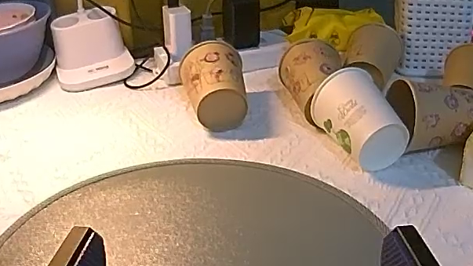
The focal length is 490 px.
Relative to the white basket at (434, 23), how far left/right, up/down and forward/back is the brown cup at (216, 83), using the camera's directions? In inches, please. A rough figure will do. Count right and down and forward as positive.
-11, +3, -3
With the white basket at (434, 23) as the goal, is the required motion of the lit desk lamp to the left or to the right in the image?
right
From what you can see, is the brown cup narrow enough to fit between fingers opened to 1 in?
No
